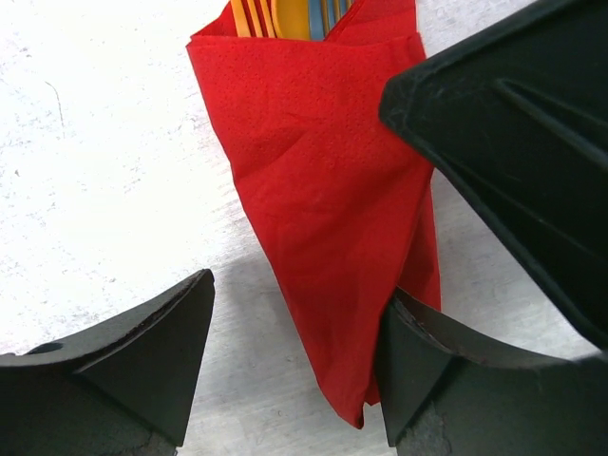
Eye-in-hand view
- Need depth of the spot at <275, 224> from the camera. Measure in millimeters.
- 135 mm
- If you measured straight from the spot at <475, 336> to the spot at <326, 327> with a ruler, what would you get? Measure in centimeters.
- 6.8 cm
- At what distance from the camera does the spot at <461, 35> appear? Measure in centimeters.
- 14.9 cm
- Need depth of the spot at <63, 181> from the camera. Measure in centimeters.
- 16.8 cm
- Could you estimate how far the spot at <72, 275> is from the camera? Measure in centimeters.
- 17.2 cm
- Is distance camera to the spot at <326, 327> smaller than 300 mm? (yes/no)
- Yes
